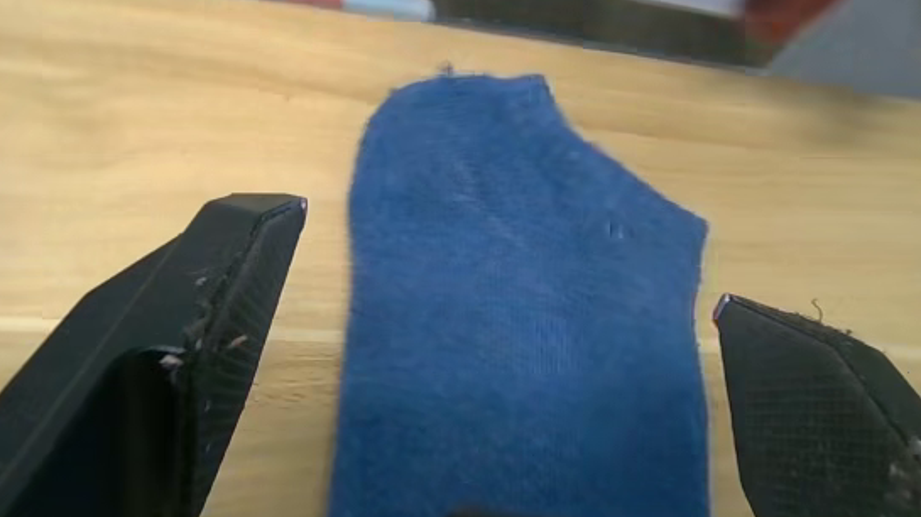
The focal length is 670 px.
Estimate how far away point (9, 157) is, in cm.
16.7
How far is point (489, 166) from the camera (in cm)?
18.5
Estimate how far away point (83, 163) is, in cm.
16.9
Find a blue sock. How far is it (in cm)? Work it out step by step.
Pixel: (521, 365)
Edges: (345, 359), (697, 359)
Size in pixels = 697 - 345 = 352 px
Physical size ≈ 8.6 cm
Distance = focal length · physical size / size in pixels = 670 · 8.6 / 352 = 16.4 cm
